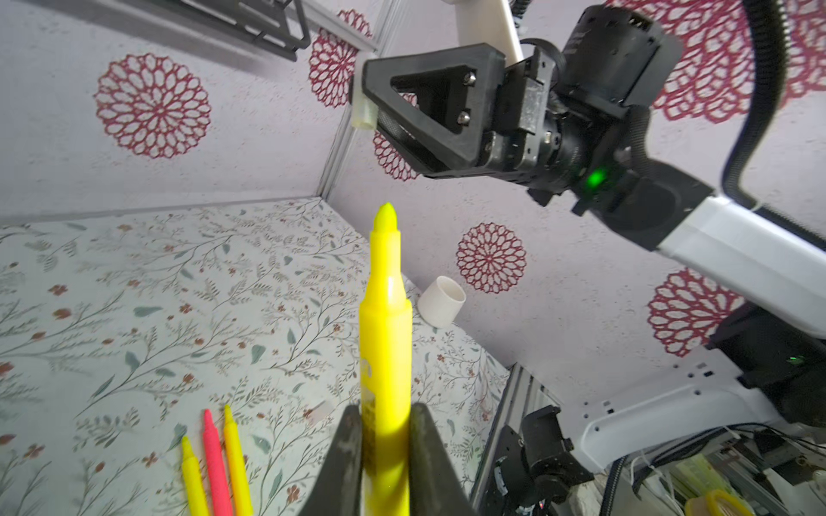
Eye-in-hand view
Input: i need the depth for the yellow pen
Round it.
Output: About 8 cm
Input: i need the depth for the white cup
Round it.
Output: About 67 cm
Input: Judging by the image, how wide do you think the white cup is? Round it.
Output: About 9 cm
